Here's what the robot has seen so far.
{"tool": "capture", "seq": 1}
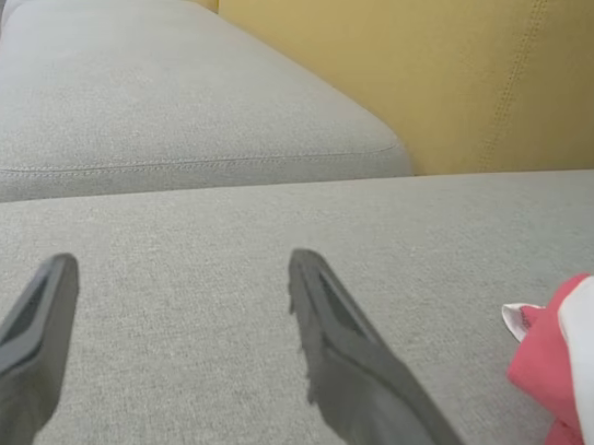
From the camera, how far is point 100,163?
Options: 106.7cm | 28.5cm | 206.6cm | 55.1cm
55.1cm
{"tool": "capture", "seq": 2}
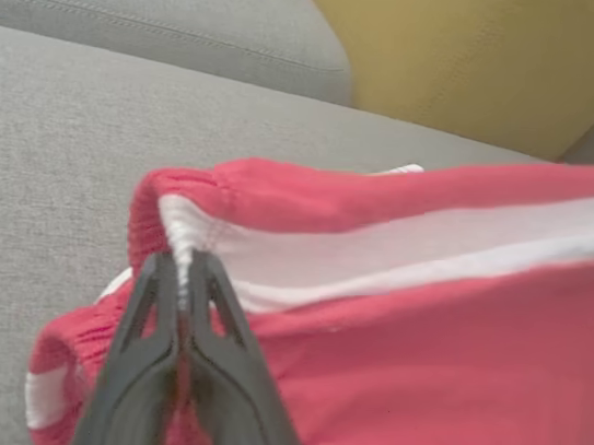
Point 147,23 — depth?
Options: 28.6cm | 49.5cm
49.5cm
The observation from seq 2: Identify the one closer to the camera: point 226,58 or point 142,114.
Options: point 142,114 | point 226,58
point 142,114
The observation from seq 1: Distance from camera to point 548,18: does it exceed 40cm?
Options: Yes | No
Yes
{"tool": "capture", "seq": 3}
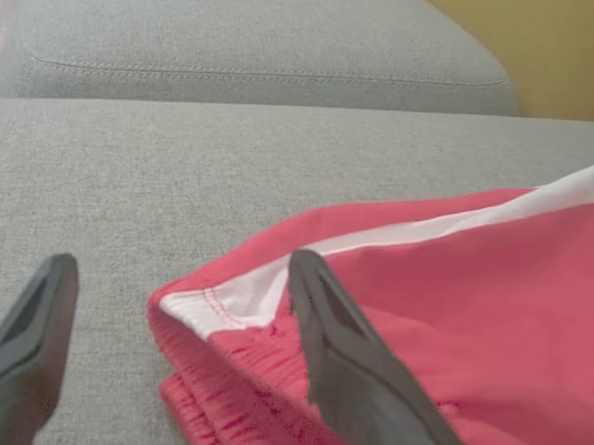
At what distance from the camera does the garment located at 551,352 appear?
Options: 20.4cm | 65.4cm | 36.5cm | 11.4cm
20.4cm
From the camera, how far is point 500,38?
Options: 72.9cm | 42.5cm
72.9cm
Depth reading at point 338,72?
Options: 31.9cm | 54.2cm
54.2cm
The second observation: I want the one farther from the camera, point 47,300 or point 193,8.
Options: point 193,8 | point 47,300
point 193,8
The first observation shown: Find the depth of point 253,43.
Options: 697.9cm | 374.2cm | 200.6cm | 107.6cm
107.6cm
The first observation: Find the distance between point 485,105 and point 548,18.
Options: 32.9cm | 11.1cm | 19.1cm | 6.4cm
11.1cm
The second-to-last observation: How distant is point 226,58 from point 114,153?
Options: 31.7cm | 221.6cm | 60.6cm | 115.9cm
31.7cm
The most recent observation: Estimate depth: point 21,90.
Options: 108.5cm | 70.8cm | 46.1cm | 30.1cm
46.1cm
